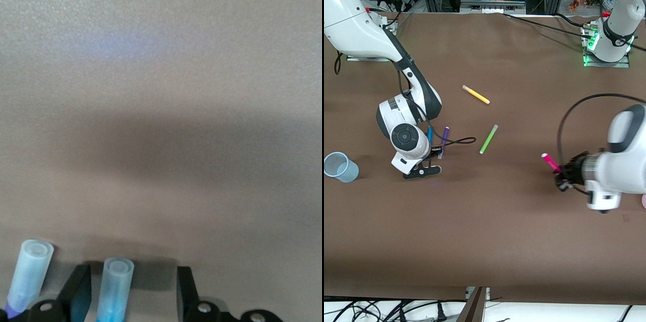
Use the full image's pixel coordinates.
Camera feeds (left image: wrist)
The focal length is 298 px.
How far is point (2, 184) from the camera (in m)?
0.143
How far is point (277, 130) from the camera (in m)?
0.138
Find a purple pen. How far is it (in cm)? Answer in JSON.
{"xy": [30, 274], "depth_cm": 14.9}
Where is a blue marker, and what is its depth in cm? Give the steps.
Pixel: (113, 304)
Opposite edges: (97, 306), (125, 311)
Size in the image = sqrt((125 - 97)^2 + (311 - 306)^2) = 28 px
Physical size: about 1.5 cm
Depth = focal length * physical size / size in the image = 298 * 1.5 / 28 = 16.0 cm
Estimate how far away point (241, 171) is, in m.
0.145
